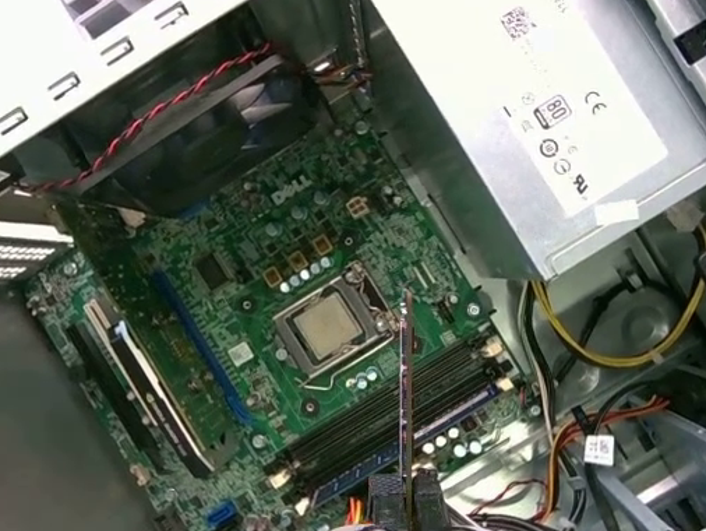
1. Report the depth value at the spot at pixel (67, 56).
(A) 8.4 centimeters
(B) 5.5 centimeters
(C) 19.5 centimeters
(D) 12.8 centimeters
(C)
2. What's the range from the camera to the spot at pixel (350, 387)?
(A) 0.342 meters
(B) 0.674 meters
(A)
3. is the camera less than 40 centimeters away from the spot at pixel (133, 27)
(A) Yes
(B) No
(A)
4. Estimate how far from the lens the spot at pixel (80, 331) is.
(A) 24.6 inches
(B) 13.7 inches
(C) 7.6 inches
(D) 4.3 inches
(B)
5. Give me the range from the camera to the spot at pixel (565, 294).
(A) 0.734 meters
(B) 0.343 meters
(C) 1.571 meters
(B)
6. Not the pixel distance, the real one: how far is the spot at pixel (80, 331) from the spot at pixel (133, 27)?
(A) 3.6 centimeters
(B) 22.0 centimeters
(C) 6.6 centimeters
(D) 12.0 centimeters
(B)
